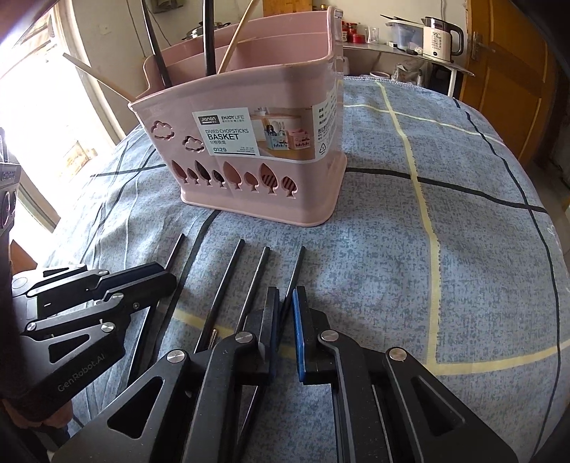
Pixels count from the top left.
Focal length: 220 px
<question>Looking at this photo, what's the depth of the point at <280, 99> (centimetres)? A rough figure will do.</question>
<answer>8 cm</answer>
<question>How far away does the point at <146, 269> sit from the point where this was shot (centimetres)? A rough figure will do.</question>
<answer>13 cm</answer>
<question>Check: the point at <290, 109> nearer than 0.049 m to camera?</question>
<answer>no</answer>
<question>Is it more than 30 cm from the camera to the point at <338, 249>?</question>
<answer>no</answer>
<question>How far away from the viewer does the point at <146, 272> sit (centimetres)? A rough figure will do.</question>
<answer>13 cm</answer>
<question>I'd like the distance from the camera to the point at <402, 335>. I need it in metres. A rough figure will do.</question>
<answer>0.10 m</answer>
